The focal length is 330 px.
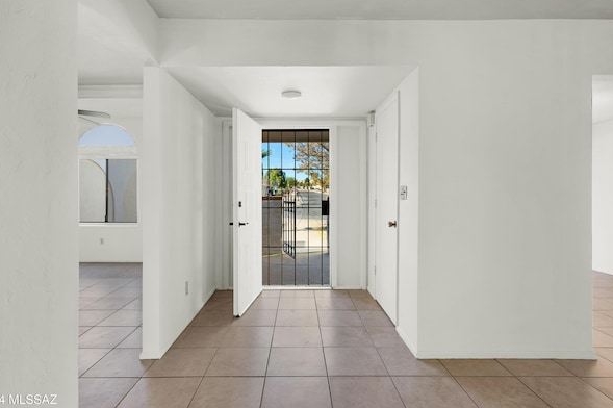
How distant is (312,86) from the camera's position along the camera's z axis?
9.19ft

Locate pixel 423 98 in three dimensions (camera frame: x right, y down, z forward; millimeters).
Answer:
(854, -777, 2388)

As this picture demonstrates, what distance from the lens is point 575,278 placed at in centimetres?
243

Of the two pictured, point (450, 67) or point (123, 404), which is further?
point (450, 67)

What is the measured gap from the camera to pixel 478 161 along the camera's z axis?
2.41m

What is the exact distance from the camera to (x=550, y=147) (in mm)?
2412

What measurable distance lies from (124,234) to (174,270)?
3508 mm

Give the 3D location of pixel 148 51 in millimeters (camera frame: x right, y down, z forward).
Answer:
(-1096, -1056, 2210)

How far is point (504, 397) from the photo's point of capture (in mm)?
1997

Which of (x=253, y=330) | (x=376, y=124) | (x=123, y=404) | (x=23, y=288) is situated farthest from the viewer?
(x=376, y=124)

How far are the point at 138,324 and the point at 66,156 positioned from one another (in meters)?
2.13

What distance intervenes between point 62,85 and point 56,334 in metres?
1.07

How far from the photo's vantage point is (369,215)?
395cm

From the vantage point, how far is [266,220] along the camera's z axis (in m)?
6.48

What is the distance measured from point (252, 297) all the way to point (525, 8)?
3447 millimetres

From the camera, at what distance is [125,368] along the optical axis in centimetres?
227

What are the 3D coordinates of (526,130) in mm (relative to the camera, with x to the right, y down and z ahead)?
(1610, -540, 2407)

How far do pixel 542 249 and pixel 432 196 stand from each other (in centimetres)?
90

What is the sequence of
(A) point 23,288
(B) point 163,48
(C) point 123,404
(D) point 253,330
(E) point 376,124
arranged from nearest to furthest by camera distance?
(A) point 23,288
(C) point 123,404
(B) point 163,48
(D) point 253,330
(E) point 376,124

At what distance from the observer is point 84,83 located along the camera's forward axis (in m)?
3.03

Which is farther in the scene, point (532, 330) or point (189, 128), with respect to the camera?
point (189, 128)

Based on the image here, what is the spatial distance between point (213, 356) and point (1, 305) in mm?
1590

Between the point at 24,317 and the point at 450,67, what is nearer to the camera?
the point at 24,317
